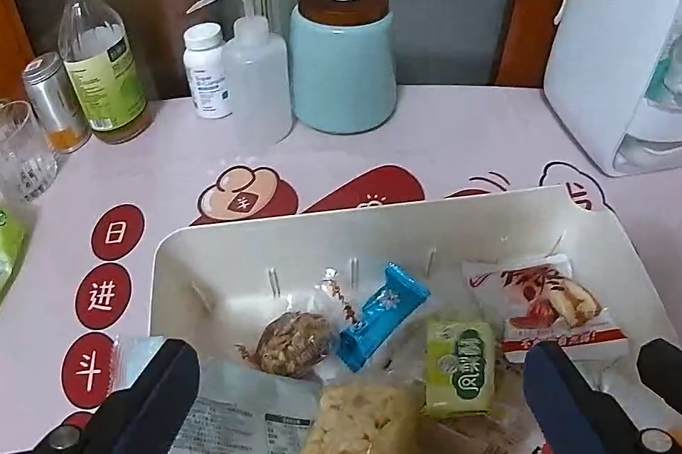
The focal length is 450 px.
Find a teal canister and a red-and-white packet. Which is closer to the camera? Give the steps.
Teal canister: pixel (341, 22), depth ≈ 36.6 cm
Red-and-white packet: pixel (535, 302), depth ≈ 28.8 cm
Comparison: 28.8 < 36.6
Closer to the camera: red-and-white packet
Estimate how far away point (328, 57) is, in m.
0.387
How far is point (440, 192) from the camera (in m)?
0.412
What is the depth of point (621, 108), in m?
0.360
